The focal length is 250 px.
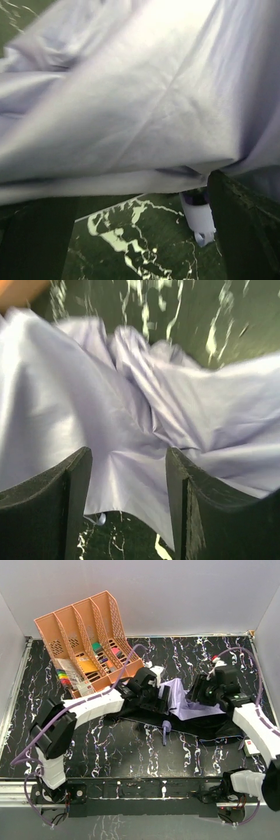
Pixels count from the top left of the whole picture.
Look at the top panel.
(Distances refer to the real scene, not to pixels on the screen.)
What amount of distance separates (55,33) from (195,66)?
101 mm

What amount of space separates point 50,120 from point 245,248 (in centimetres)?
9.5

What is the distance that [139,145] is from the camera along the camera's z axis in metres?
0.128

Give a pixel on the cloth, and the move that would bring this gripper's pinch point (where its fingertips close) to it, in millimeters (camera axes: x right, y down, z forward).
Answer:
[154,99], offset (6, -40, -21)

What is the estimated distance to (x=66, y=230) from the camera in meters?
0.124

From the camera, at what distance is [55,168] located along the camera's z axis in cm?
11.6

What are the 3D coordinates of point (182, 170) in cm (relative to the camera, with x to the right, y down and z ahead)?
(2.5, 1.7, 14.5)

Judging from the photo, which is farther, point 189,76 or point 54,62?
point 54,62

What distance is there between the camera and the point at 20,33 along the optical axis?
0.179m

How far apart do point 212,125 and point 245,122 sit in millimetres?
18

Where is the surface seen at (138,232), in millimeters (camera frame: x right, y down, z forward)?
(-1, 86, 233)

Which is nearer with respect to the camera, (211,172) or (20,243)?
(20,243)

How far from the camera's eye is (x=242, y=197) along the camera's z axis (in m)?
0.095

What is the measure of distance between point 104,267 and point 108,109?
0.170m

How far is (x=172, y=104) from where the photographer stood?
0.423 feet

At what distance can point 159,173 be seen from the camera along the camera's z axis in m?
0.141

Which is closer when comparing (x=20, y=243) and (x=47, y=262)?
(x=20, y=243)

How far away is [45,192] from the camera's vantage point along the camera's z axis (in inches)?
4.12
